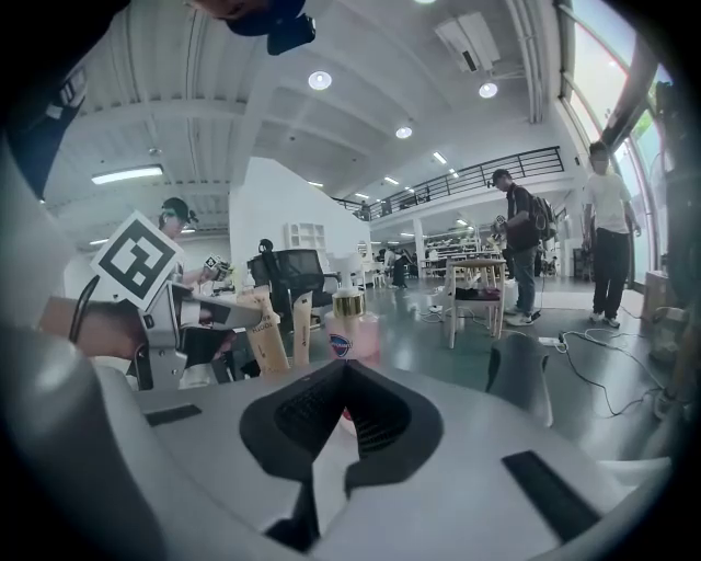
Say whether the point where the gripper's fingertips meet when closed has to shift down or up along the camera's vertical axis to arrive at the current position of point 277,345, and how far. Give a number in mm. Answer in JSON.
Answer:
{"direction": "down", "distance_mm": 49}

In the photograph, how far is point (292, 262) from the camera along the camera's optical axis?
71.70 inches

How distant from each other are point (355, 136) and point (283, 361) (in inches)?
292.53

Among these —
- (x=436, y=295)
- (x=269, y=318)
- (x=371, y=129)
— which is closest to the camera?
(x=269, y=318)

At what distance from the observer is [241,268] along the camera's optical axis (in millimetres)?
2499

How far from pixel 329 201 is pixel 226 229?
3.22m

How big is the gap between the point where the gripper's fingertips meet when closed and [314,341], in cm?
168.6

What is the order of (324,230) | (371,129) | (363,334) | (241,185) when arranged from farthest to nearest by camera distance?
1. (371,129)
2. (324,230)
3. (241,185)
4. (363,334)

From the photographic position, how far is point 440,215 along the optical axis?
195.00 inches

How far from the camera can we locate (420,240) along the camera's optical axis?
214.25 inches

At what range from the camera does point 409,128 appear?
3.79 m

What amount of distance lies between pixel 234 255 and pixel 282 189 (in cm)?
212.4

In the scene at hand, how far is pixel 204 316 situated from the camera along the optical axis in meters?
0.14

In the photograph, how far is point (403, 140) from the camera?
509.4cm

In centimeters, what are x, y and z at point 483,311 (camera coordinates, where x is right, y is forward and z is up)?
(171.0, 176.0, -43.1)

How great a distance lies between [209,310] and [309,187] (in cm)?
467.6

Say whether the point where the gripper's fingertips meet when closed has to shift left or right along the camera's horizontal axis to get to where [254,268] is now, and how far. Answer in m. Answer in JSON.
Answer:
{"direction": "left", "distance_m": 1.549}

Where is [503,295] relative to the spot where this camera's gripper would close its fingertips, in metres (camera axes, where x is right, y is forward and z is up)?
(1.026, 0.757, -0.061)

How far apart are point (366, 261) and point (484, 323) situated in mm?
3958

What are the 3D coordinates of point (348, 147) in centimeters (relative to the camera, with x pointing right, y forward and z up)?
(-4.9, 567.2, 530.0)

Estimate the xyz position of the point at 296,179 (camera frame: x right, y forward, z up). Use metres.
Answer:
(-1.390, 3.791, 2.561)

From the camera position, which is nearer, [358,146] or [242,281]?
[242,281]

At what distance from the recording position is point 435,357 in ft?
3.57

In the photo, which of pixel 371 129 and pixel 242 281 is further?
pixel 371 129

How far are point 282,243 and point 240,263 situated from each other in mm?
1182

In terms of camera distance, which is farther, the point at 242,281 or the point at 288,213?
the point at 288,213

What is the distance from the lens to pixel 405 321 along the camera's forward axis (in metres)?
1.93
